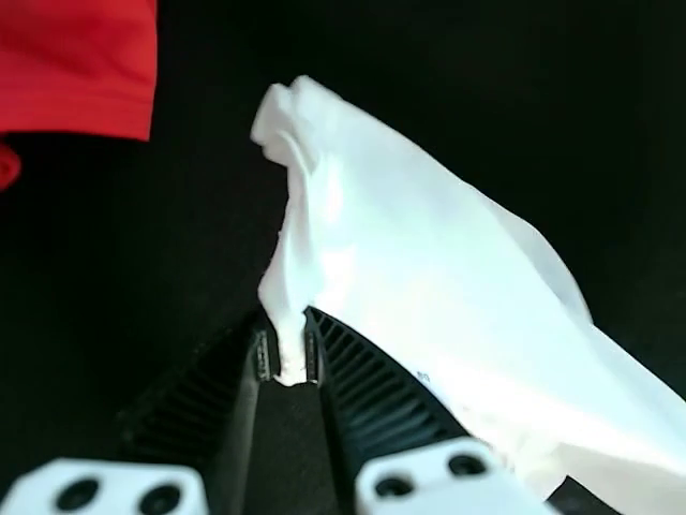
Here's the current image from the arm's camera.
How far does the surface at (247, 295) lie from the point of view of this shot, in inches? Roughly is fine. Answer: Its depth is about 11 inches.
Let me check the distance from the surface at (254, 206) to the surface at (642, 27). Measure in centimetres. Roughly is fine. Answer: Looks like 22 centimetres.
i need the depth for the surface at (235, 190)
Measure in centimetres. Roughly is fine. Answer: The depth is 27 centimetres.
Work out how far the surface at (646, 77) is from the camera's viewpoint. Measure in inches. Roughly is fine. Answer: Estimated at 10 inches.
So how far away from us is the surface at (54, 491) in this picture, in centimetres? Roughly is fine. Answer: Estimated at 7 centimetres.
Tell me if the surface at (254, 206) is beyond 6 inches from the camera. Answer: yep
